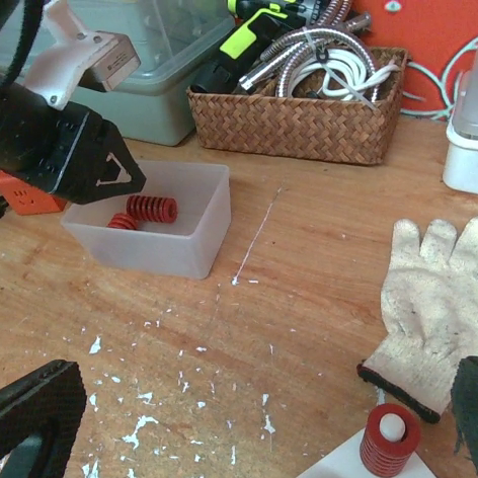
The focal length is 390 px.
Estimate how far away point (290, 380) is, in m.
0.322
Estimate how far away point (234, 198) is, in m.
0.487
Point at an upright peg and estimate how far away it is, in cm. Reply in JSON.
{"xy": [392, 430], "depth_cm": 22.0}
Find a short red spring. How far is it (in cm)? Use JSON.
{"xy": [384, 458], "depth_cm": 22.6}
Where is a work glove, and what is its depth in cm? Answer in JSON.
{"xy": [445, 300], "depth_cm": 34.9}
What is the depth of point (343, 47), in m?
0.494
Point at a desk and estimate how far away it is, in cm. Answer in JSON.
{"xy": [298, 293], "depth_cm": 38.1}
